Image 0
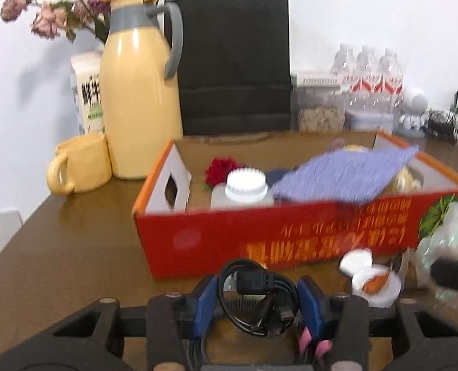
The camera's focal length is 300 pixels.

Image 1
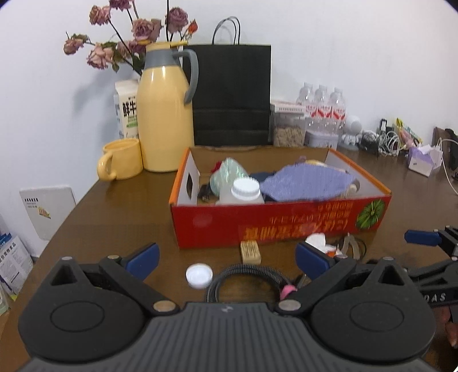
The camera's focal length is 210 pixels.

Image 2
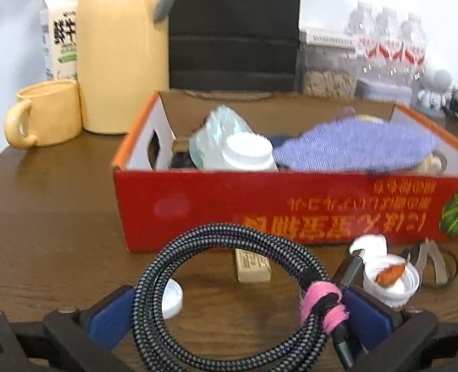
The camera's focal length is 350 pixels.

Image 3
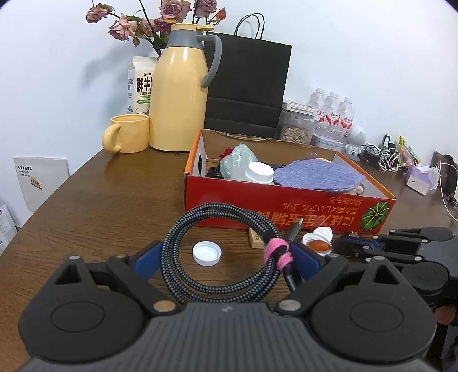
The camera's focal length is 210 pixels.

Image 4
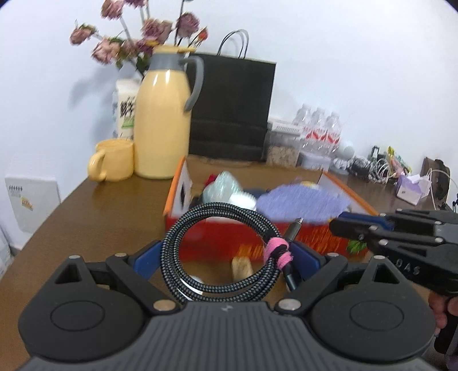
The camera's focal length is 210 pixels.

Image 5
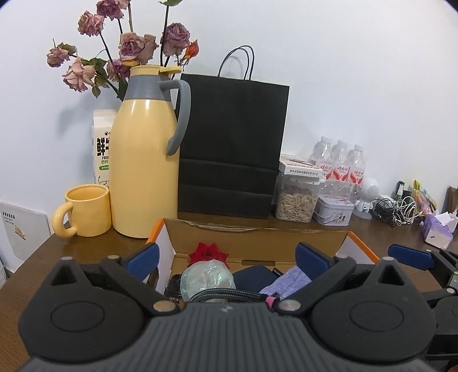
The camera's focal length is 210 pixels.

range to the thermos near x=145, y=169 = 34.0 centimetres
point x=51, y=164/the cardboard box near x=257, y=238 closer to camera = The cardboard box near x=257, y=238
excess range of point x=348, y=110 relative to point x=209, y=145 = 7.9 centimetres
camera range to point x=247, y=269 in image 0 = 15.8 centimetres
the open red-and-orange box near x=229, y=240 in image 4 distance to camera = 24.8 centimetres
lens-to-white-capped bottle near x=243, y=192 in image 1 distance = 28.8 centimetres
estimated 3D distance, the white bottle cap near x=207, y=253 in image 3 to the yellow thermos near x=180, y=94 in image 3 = 35.9 centimetres
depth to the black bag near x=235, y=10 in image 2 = 55.3 centimetres
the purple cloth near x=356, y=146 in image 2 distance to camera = 30.3 centimetres
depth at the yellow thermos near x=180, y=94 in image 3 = 43.1 centimetres
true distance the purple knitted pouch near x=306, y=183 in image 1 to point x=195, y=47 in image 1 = 49.0 centimetres
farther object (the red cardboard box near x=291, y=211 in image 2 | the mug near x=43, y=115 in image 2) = The mug
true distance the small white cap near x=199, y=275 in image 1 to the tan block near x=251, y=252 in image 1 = 7.1 centimetres
